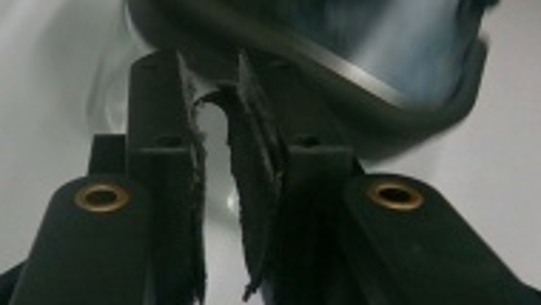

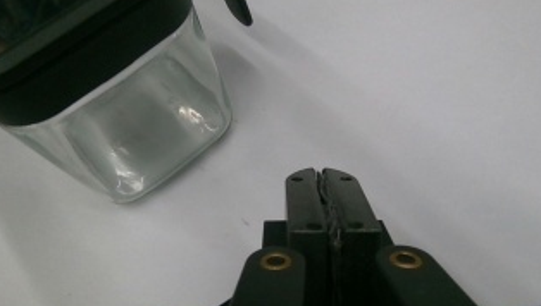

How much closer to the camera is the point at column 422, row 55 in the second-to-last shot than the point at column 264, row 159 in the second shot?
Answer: 0.039 metres
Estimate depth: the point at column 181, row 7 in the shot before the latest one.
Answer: 0.115 metres
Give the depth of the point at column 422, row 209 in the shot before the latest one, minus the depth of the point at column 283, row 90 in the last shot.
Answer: -0.110 metres
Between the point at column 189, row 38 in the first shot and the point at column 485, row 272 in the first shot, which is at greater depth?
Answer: the point at column 189, row 38 in the first shot
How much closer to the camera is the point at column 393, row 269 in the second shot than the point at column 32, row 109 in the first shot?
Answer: 0.115 metres
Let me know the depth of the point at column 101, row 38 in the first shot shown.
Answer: 0.198 metres
